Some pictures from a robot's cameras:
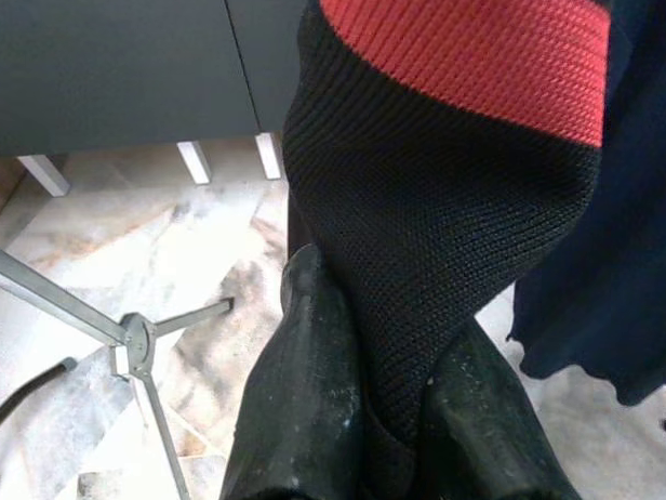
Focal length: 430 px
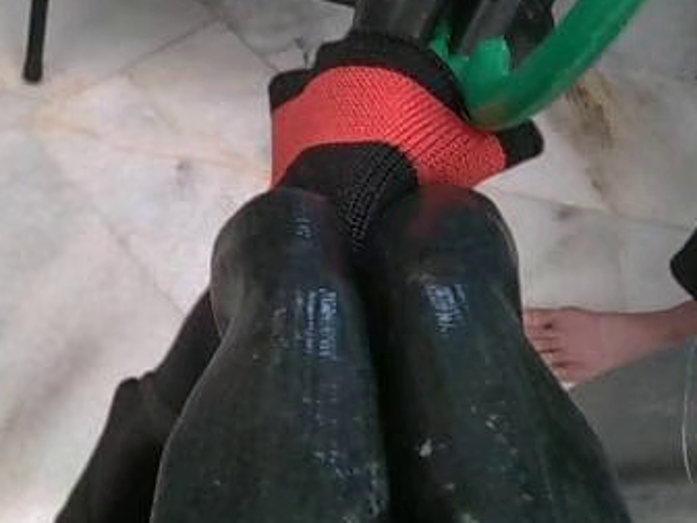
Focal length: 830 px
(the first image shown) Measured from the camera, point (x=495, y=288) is 2.4 in away.
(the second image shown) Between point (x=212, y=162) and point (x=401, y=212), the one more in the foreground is point (x=401, y=212).
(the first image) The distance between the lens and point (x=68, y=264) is 38.7 in.
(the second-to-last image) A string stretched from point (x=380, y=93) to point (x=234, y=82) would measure 30.7 in.
